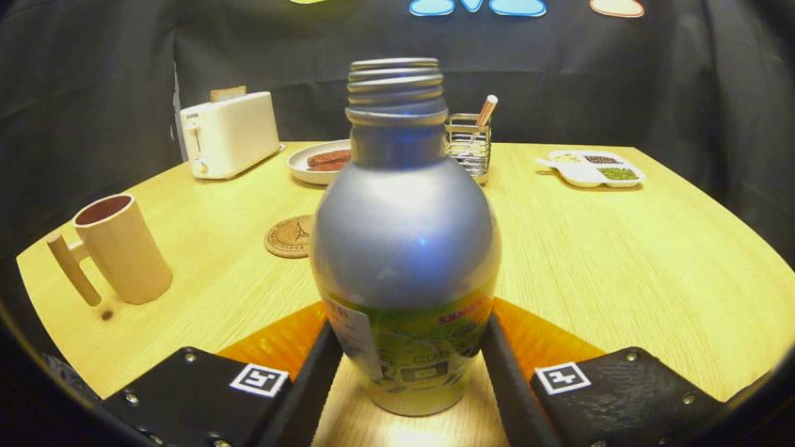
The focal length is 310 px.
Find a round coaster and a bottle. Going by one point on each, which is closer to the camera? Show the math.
Round coaster: pixel (289, 237), depth ≈ 31.8 cm
Bottle: pixel (405, 251), depth ≈ 7.7 cm
Compare the depths: 7.7 < 31.8
Answer: bottle
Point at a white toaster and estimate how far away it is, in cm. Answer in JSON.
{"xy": [230, 134], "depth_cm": 52.6}
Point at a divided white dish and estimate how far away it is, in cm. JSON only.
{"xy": [592, 168], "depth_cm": 44.3}
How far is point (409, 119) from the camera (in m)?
0.08
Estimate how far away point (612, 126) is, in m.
0.64
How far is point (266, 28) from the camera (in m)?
0.76
